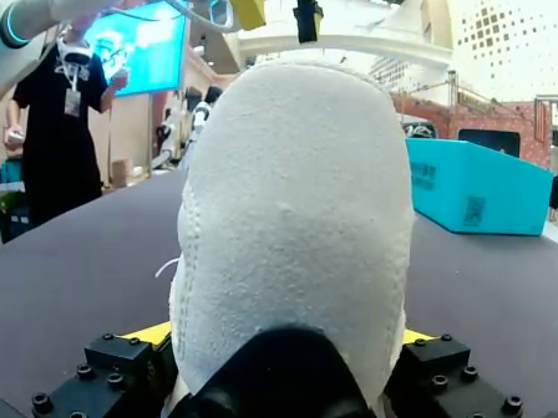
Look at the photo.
| point (79, 340) observed depth (mm) | 108 |
| point (343, 130) distance to camera (mm) | 60 |
| point (131, 125) camera range (mm) | 3418 |
